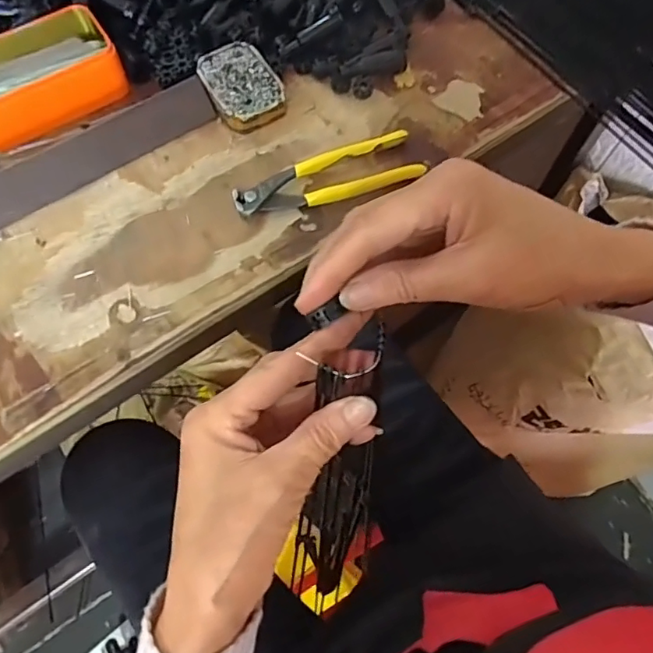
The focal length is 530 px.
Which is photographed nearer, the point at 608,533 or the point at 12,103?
the point at 12,103

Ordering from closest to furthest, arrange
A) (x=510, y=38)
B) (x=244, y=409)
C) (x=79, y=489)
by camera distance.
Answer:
(x=244, y=409)
(x=79, y=489)
(x=510, y=38)

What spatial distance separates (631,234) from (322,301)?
5.64 inches

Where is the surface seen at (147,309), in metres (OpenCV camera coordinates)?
(-0.142, -0.013, 0.419)

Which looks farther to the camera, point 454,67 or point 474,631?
point 454,67

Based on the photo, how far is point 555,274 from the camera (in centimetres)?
22.3

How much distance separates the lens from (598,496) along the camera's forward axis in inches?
41.22

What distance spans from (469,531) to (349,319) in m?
0.308

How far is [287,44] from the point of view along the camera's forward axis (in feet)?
1.635

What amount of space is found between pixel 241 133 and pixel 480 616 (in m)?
0.445

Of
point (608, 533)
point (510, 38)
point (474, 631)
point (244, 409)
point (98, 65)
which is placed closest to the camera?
point (244, 409)

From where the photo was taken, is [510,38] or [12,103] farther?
[510,38]

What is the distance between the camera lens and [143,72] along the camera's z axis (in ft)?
1.660

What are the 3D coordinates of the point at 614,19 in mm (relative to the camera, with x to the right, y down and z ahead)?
(271, -289, 497)

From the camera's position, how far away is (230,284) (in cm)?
42.9

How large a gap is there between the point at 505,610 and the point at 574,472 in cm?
72.6

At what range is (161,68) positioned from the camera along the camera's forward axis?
0.503 metres

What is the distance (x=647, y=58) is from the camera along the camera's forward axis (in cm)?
49.3

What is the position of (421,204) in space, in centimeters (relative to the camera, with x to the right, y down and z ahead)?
(4.1, -5.2, 22.7)

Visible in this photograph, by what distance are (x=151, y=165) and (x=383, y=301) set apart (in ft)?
1.050

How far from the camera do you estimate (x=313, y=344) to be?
254 millimetres

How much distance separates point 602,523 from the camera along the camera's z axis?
1036 millimetres

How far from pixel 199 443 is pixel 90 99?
1.278ft
